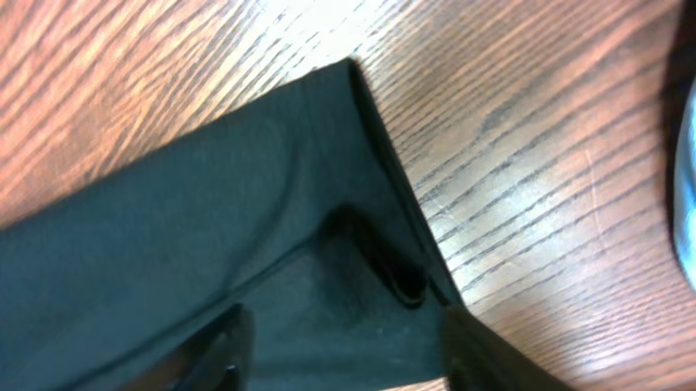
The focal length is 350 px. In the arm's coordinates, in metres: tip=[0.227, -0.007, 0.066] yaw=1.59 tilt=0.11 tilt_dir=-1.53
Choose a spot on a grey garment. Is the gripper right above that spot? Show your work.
Grey garment: at (128, 264)
Where the gripper would land: (363, 202)
Error right in the picture ≈ -0.130 m
Error up in the picture ≈ -0.047 m
Picture right, in the arm's axes = (cos(yaw), sin(yaw)) = (cos(1.59), sin(1.59)) = (-0.019, 1.000)
Picture up, in the arm's axes = (-sin(yaw), cos(yaw)) = (-1.000, -0.019)
Move = error right × picture right + error up × picture up = -0.130 × (-0.019, 1.000) + (-0.047) × (-1.000, -0.019) = (0.049, -0.129) m
Target = tip + move = (0.227, -0.007) + (0.049, -0.129) = (0.276, -0.136) m
Length of the move = √(0.049² + (-0.129)²) = 0.138 m
Lined up (within 0.02 m)? 0.138 ≥ 0.02, so no
